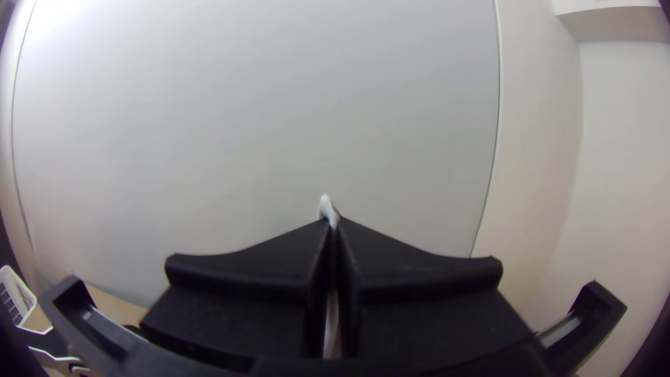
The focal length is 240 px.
Is pixel <179, 207> out past 20 cm from the camera? Return a boolean. true
What is the distance between pixel <275, 28> and pixel <399, 147>, measured point to point? Just about 39.4 cm.
Is pixel <504, 13> less than 30 cm away from where the picture was taken? Return a boolean. false
